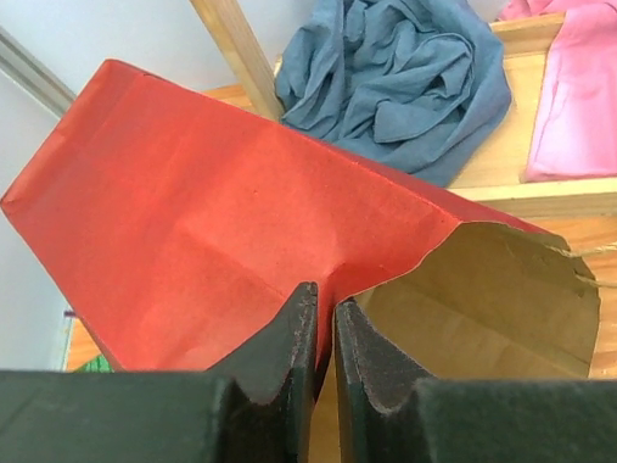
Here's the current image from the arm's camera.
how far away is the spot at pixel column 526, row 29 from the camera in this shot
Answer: 0.547 m or so.
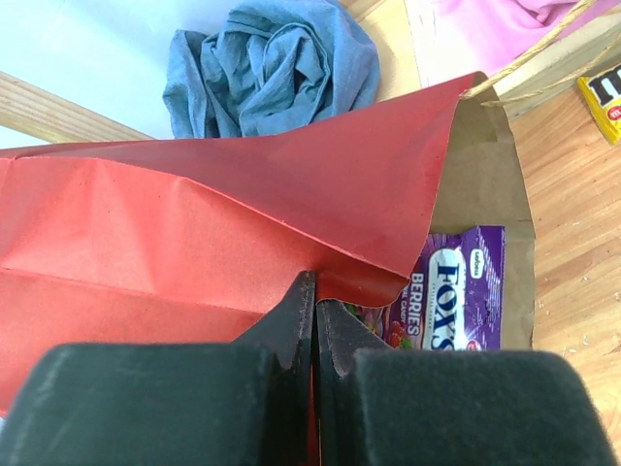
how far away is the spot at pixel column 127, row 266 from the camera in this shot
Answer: 0.159 m or so.
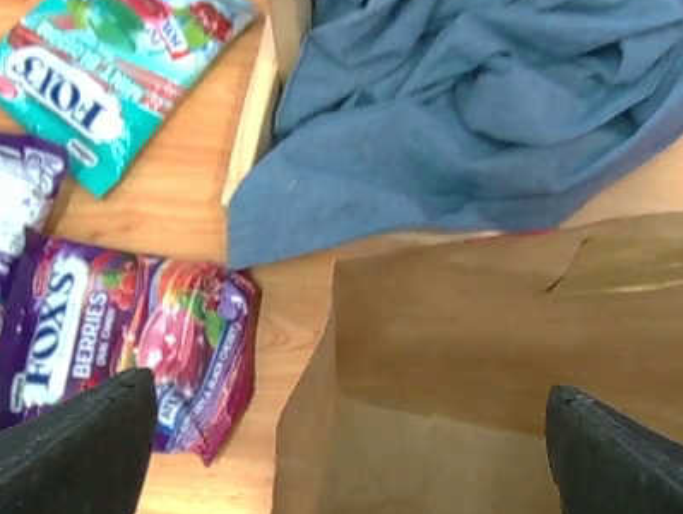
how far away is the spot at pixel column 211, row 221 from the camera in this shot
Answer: 0.460 m or so.
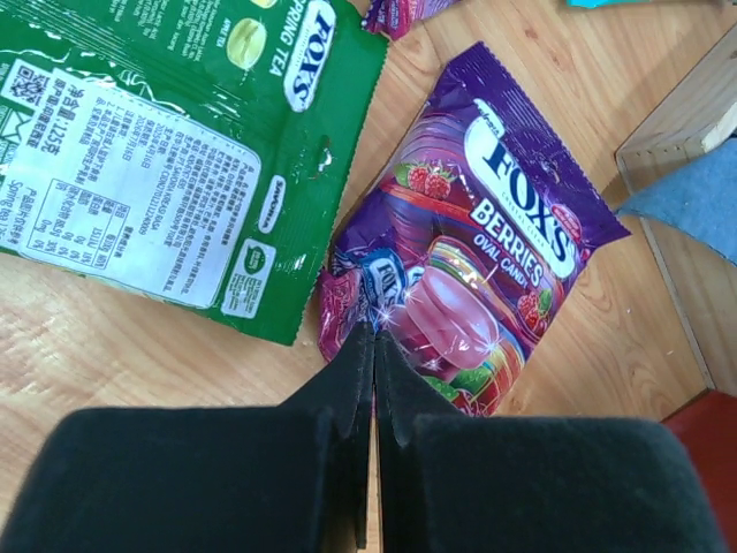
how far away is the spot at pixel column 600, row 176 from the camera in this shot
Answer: 0.278 m or so.
